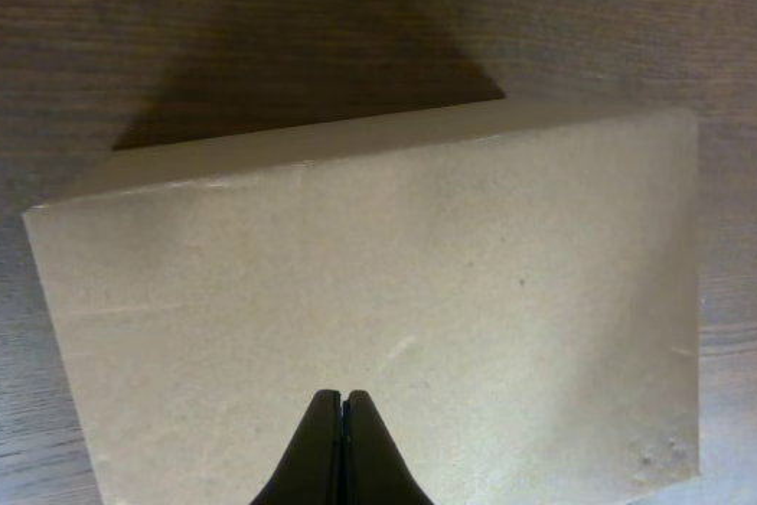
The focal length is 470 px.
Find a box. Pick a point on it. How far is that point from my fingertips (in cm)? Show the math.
Where the fingertips would meet: pixel (346, 412), depth ≈ 9.5 cm
Box: pixel (433, 258), depth ≈ 13.3 cm
Ahead = object depth − fingertip depth = 13.3 − 9.5 = 3.8 cm
Right of the fingertips ≈ 2.4 cm
Down from the fingertips ≈ -3.0 cm
Total distance = √(ahead² + right² + down²) = √(3.8² + 2.4² + (-3.0)²) = 5.4 cm
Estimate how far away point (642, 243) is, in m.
0.148
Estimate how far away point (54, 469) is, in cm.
24.0
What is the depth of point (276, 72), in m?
0.206
